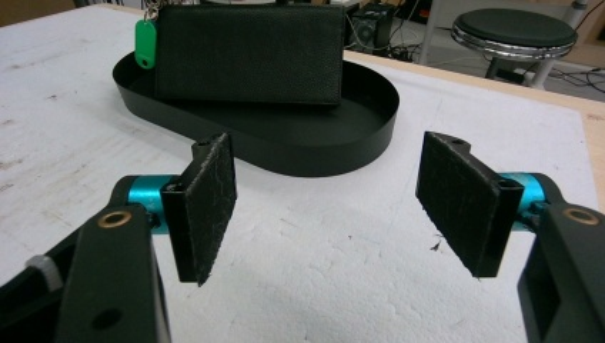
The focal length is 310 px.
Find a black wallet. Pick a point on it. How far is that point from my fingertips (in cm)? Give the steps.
Where the fingertips would meet: pixel (326, 189), depth ≈ 11.2 cm
Black wallet: pixel (243, 53), depth ≈ 29.7 cm
Ahead = object depth - fingertip depth = 29.7 - 11.2 = 18.5 cm
Right of the fingertips ≈ -6.5 cm
Down from the fingertips ≈ -11.9 cm
Total distance = √(ahead² + right² + down²) = √(18.5² + (-6.5)² + (-11.9)²) = 22.9 cm
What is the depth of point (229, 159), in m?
0.116
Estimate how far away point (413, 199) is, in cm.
21.8
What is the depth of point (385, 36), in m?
1.741
